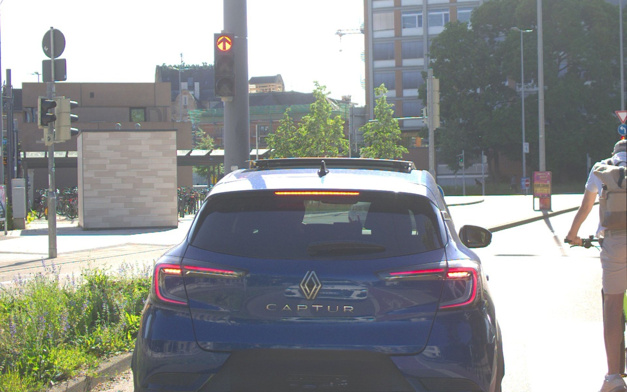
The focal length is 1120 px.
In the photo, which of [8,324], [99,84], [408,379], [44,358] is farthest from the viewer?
[99,84]

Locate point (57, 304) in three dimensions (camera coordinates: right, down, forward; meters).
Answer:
(-2.18, 0.96, 9.59)

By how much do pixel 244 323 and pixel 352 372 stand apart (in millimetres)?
528

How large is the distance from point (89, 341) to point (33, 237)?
1851 cm

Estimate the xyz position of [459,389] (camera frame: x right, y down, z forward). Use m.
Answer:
(0.65, 0.86, 4.94)

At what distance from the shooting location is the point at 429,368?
16.1ft

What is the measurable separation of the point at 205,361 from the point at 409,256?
3.35ft

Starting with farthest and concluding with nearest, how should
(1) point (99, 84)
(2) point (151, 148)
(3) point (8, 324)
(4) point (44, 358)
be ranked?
1. (1) point (99, 84)
2. (2) point (151, 148)
3. (3) point (8, 324)
4. (4) point (44, 358)

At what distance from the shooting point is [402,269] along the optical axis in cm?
500

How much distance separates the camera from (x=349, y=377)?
4.93 metres

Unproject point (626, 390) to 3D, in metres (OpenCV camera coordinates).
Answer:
(2.06, 1.29, 7.32)

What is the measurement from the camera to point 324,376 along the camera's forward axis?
16.2 ft

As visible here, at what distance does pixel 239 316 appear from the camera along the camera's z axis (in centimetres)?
496

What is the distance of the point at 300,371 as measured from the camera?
16.6 ft

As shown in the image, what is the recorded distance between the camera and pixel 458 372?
16.1ft

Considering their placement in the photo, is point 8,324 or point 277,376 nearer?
point 277,376

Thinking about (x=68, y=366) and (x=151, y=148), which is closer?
(x=68, y=366)

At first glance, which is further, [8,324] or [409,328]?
[8,324]

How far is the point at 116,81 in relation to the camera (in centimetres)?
6944

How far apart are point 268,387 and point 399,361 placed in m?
0.64

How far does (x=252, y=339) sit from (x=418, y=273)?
2.61ft

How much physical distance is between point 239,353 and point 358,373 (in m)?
0.55

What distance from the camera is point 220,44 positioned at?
1419 cm
